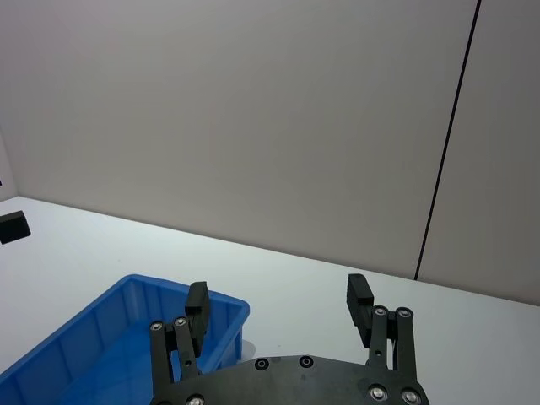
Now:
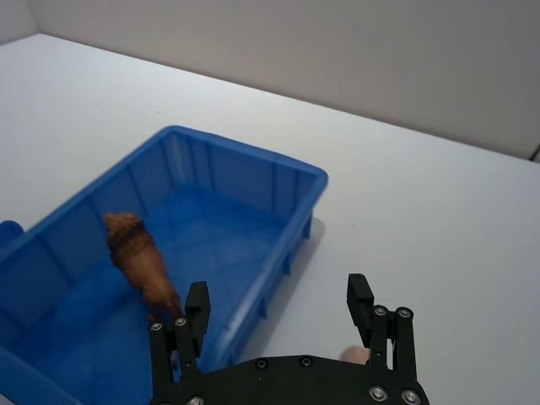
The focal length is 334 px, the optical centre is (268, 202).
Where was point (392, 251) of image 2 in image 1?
hidden
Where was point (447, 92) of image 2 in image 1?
[343, 233]
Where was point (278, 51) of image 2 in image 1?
[218, 207]
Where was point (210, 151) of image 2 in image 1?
[161, 293]
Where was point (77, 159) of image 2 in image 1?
[43, 307]
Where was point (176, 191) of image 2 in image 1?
[131, 329]
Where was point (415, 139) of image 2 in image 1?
[327, 269]
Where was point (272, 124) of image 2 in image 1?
[215, 265]
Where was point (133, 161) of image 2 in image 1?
[98, 306]
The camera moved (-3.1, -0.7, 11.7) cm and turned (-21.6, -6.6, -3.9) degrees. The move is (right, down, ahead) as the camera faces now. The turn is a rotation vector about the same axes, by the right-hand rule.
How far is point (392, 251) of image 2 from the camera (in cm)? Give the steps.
In image 1: hidden, so can't triangulate
Depth ≈ 32.3 cm
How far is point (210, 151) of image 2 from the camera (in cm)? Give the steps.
In image 1: (161, 293)
Lens distortion: small
With the camera's turn undone = (161, 293) rotated by (21.6, 6.6, 3.9) degrees = (203, 158)
Shift in x = 203 - 210 = -7 px, too small to triangulate
Depth ≈ 33.1 cm
